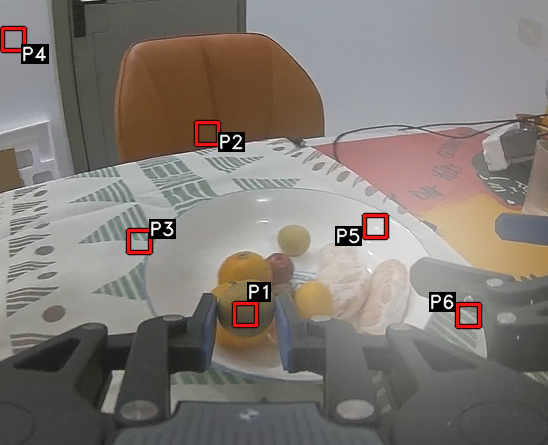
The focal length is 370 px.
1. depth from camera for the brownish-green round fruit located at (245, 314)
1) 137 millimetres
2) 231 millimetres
1
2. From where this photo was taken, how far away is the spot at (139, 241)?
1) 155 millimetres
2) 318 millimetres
2
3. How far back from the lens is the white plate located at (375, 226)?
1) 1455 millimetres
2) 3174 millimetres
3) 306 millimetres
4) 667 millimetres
3
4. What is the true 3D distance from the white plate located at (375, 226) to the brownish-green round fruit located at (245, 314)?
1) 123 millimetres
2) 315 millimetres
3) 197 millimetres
3
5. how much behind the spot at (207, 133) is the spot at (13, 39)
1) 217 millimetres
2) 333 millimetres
2
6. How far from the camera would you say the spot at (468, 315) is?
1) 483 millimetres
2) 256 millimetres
2
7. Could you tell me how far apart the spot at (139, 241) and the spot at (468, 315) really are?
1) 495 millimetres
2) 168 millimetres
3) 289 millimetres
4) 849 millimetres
3
